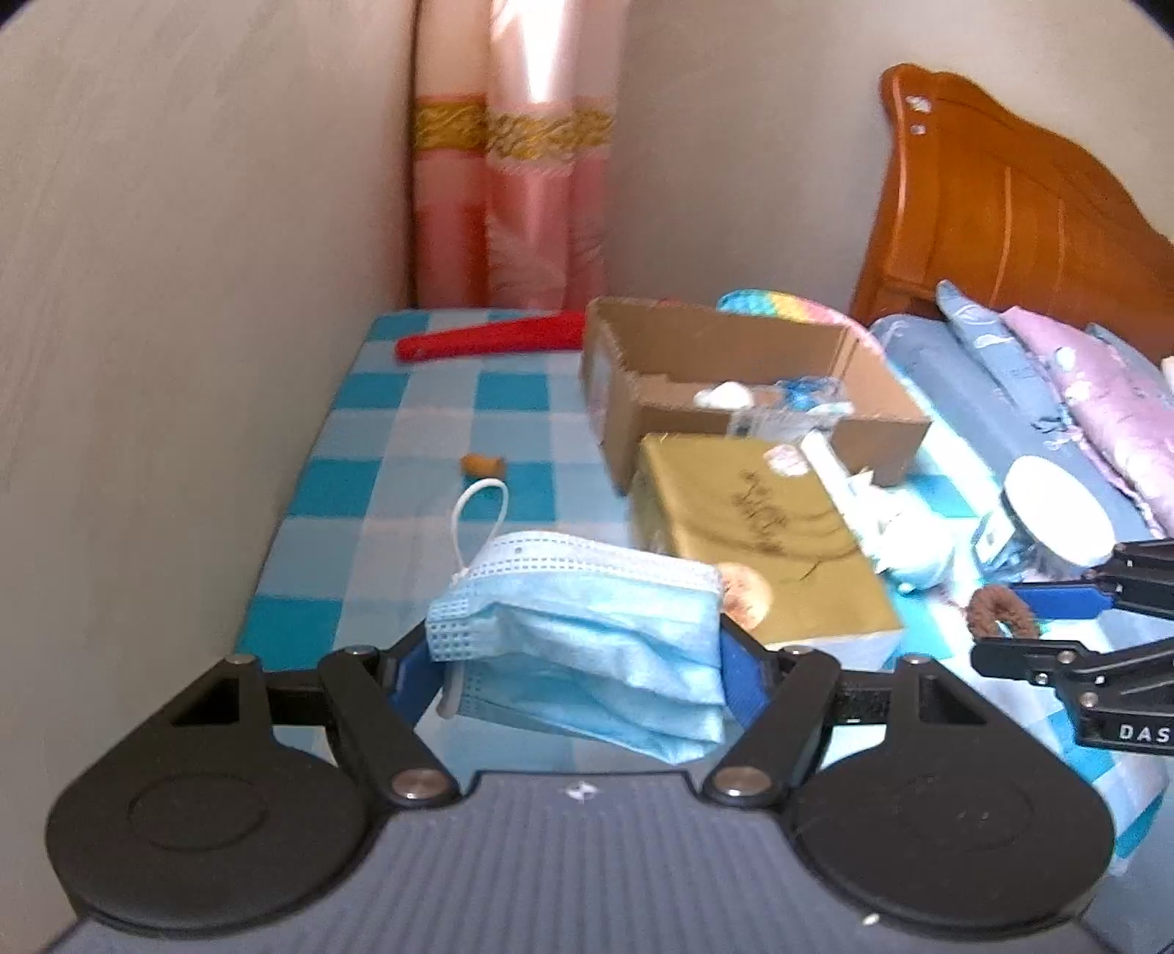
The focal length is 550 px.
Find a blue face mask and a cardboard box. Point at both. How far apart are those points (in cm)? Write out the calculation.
Blue face mask: at (556, 634), depth: about 11.7 cm
Cardboard box: at (650, 356), depth: about 40.2 cm
Offset across the image: about 14.4 cm
Depth offset = 40.2 - 11.7 = 28.5 cm
Total distance = sqrt(offset across the image^2 + depth offset^2) = sqrt(14.4^2 + 28.5^2) = 31.9 cm
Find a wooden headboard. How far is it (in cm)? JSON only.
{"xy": [992, 203], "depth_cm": 86.9}
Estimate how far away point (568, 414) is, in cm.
38.3
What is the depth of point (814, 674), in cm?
8.5
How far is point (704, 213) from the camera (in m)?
1.055
